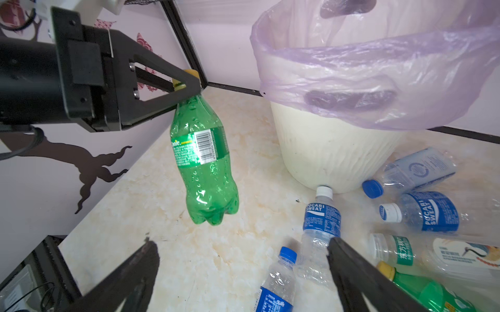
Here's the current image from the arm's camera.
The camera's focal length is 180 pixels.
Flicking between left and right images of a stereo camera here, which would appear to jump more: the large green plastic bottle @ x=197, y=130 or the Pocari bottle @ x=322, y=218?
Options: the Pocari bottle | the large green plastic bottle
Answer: the large green plastic bottle
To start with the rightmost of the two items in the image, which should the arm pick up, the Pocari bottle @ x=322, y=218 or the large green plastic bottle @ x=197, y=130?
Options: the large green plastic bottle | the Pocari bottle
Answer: the Pocari bottle
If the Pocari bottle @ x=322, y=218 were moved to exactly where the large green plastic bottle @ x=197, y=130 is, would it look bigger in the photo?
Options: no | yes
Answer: yes
